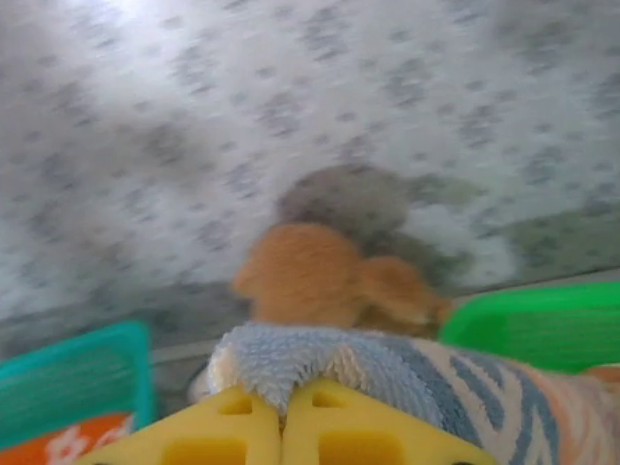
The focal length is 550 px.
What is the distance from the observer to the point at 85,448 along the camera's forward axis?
615mm

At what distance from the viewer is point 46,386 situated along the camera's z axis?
0.642 metres

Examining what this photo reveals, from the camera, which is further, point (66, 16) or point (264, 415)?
point (66, 16)

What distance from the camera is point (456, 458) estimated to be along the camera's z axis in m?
0.067

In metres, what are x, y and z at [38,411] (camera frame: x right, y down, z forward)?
(-0.335, 0.221, 0.661)

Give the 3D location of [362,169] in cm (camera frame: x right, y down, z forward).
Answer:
(5.2, -6.3, 54.1)

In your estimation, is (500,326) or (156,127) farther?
(500,326)

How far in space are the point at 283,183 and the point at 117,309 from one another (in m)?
0.297

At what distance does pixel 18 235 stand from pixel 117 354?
0.582ft

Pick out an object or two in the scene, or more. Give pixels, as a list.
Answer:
- blue-patterned towel [427, 372]

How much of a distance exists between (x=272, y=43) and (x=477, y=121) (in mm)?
204

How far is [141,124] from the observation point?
1.621ft

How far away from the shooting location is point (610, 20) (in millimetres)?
443

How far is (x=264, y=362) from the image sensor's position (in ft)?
0.281

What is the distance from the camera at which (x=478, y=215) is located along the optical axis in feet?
1.942

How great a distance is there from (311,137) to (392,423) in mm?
452

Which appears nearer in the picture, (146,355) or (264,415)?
(264,415)

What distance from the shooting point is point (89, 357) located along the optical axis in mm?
630
